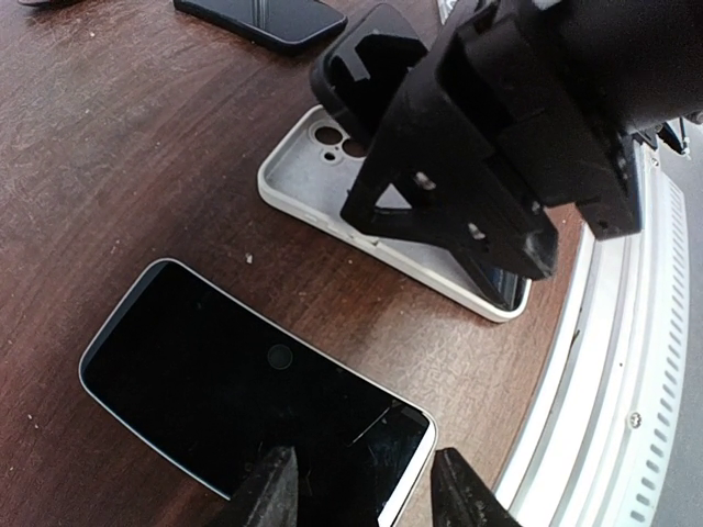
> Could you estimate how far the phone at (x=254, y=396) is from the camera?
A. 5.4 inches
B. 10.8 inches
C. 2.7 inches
A
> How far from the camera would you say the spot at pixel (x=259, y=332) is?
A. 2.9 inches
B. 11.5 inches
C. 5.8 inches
C
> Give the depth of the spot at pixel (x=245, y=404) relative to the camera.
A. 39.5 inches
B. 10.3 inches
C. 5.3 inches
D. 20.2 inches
C
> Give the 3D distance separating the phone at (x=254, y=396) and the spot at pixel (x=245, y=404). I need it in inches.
0.2 inches
